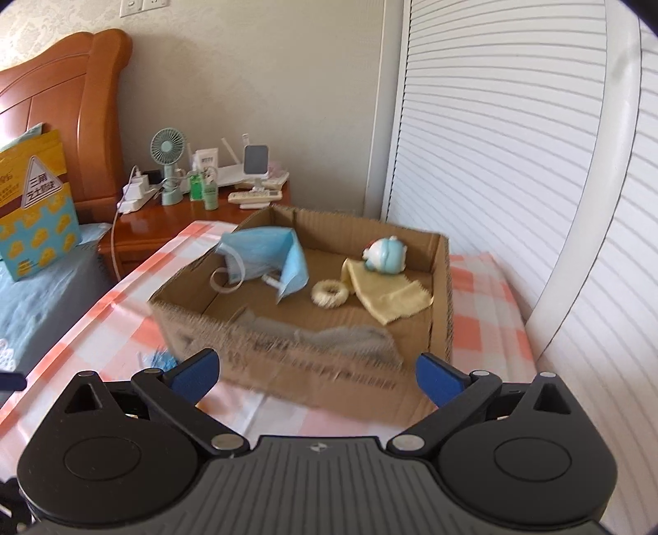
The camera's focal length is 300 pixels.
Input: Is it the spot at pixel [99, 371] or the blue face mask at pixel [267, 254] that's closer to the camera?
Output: Looks like the spot at pixel [99, 371].
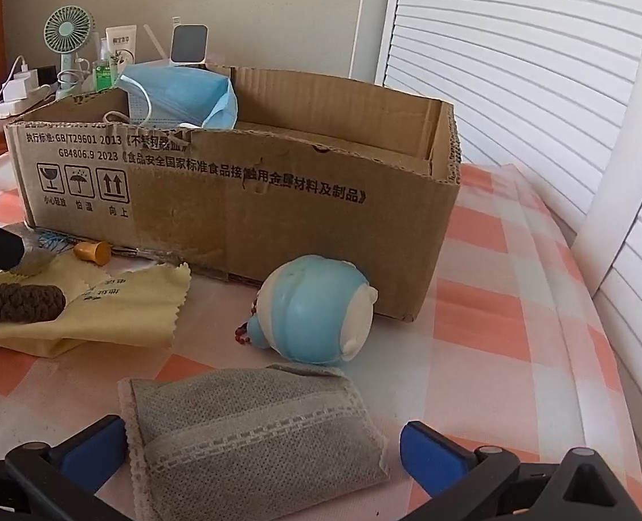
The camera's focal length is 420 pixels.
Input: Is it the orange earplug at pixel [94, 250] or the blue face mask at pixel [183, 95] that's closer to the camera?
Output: Looks like the orange earplug.
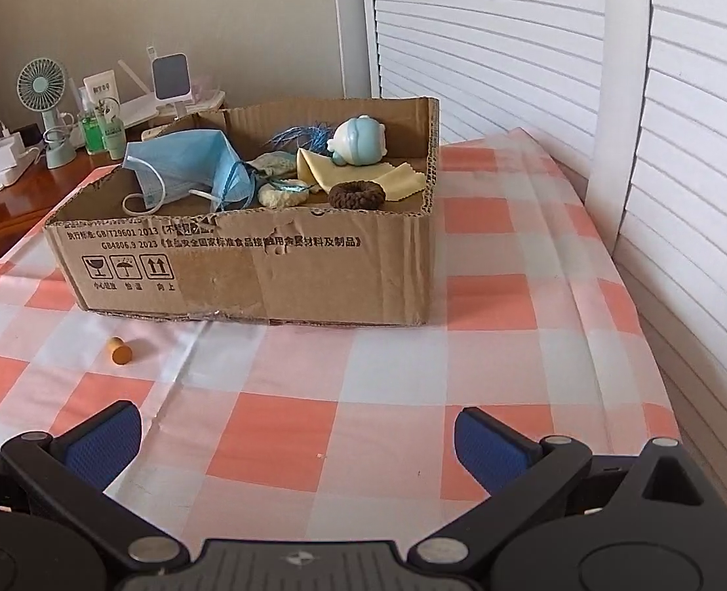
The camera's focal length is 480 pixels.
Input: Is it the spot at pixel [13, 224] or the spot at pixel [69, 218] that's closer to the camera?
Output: Looks like the spot at pixel [69, 218].
